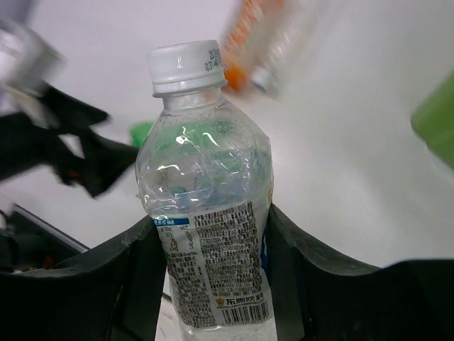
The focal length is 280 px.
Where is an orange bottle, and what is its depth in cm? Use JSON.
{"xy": [250, 32], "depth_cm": 40.1}
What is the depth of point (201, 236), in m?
0.11
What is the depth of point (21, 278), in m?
0.03
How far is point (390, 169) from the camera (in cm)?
37.8
